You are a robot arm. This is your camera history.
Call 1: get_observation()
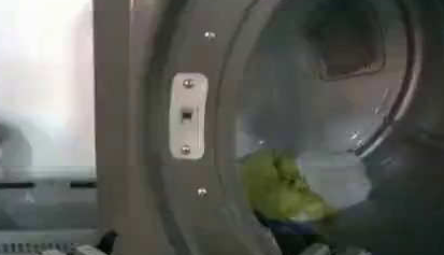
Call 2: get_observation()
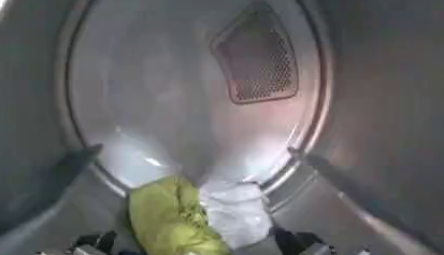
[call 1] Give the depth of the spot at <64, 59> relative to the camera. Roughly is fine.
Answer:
Estimated at 10 in.
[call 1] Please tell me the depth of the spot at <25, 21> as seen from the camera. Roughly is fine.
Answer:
Roughly 10 in.
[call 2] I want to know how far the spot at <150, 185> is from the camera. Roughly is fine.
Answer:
3 in or so.
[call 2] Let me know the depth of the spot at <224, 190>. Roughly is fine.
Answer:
Its depth is about 3 in.
